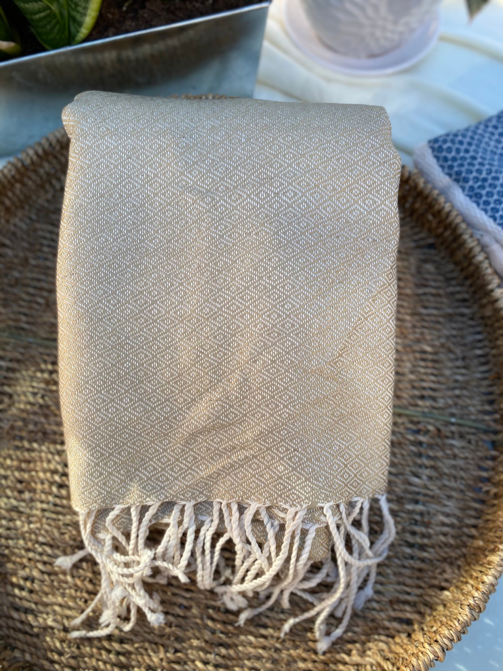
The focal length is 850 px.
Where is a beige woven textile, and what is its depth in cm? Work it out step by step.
Location: (230, 345)
Edges: (222, 100), (242, 615)
Apparent span = sqrt((242 - 222)^2 + (615 - 100)^2) = 515 px
Real span ≈ 36.0 cm
Distance from the camera = focal length * real span / apparent span = 850 * 36.0 / 515 = 59.4 cm
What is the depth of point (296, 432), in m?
0.597
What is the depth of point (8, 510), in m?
0.687
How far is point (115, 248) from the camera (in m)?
0.587
